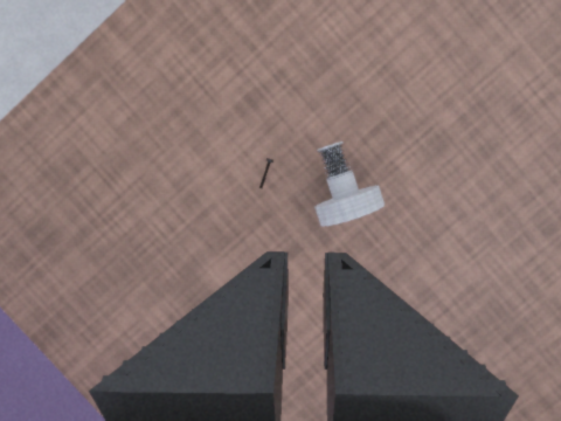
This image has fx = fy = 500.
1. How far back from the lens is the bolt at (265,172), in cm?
The depth is 38.1 cm.
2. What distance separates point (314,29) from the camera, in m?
It's 0.371 m away.
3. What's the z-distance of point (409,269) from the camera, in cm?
Roughly 38.3 cm.
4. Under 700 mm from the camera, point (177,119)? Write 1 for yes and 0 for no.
1
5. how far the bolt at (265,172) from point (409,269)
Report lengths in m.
0.133 m
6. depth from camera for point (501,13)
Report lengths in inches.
14.1 in or so.
